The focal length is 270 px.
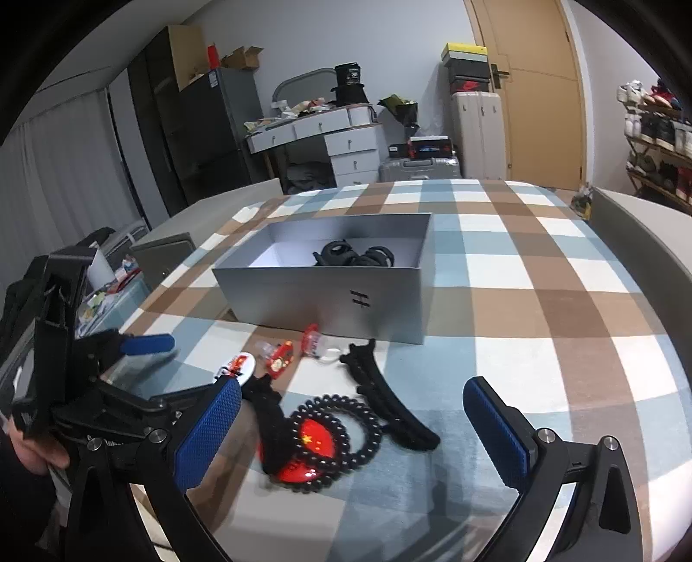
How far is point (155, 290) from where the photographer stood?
365mm

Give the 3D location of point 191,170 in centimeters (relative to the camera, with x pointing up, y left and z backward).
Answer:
(118.8, 148.4, -189.6)

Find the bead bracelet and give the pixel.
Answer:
(346,445)

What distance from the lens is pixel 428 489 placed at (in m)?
0.107

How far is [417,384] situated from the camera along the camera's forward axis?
6.40 inches

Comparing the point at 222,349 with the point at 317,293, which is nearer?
the point at 317,293

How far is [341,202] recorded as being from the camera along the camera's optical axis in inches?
19.82

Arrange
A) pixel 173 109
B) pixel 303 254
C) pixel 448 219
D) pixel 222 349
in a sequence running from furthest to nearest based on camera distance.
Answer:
pixel 173 109, pixel 448 219, pixel 303 254, pixel 222 349

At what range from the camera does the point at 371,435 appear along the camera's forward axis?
0.134 m

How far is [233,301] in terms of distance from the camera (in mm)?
237

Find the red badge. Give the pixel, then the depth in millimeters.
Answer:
(311,441), 130 millimeters

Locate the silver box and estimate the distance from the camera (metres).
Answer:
(324, 293), 0.189 metres

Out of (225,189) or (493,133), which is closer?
(493,133)

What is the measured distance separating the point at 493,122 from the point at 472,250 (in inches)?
59.07

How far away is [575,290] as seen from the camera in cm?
19.1

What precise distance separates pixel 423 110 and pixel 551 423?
218.1cm

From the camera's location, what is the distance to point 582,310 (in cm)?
17.1

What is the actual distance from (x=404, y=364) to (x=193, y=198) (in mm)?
2690

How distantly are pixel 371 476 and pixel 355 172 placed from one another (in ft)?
5.992

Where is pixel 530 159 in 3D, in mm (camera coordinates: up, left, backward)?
(1143, -1435, -1591)
